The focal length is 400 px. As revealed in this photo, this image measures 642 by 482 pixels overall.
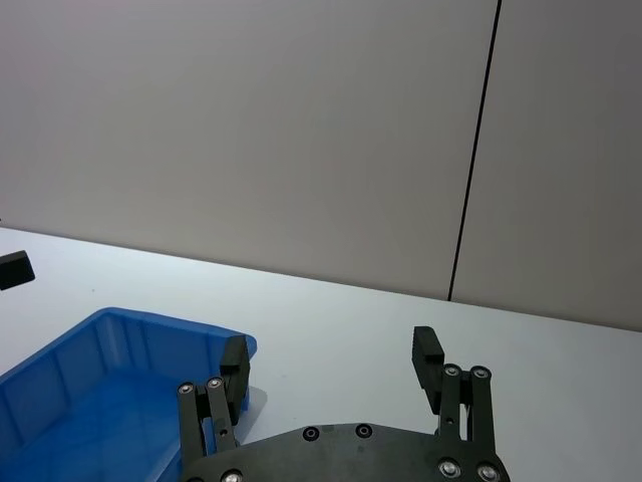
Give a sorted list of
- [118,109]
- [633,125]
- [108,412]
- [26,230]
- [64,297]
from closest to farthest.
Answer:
[108,412] < [633,125] < [64,297] < [118,109] < [26,230]

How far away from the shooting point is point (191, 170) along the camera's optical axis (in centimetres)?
62.5

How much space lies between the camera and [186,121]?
595 mm

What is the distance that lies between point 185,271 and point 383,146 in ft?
1.21

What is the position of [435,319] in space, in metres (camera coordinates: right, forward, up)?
(0.155, 0.524, -0.104)

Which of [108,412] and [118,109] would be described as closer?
[108,412]

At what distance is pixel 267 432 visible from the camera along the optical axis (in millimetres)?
360

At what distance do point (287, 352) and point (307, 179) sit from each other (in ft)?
0.81

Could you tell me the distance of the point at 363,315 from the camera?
533 millimetres

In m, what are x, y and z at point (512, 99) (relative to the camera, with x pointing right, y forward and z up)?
(0.226, 0.458, 0.165)

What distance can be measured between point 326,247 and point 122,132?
0.38 m

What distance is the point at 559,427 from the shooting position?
0.37 m

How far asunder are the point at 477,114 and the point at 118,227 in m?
0.62

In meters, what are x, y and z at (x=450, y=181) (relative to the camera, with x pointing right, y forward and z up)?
(0.172, 0.514, 0.079)

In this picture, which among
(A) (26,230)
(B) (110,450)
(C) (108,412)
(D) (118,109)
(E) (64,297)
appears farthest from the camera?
(A) (26,230)

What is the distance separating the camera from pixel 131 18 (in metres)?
0.56

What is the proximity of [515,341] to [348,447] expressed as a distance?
452mm

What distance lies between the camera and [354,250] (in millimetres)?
594

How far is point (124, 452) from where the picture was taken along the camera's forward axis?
33.3cm

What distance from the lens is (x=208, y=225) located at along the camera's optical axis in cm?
65.6

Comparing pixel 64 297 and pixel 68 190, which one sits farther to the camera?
pixel 68 190

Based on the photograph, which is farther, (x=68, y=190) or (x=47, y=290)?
(x=68, y=190)

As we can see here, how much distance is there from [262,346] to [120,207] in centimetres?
40.5
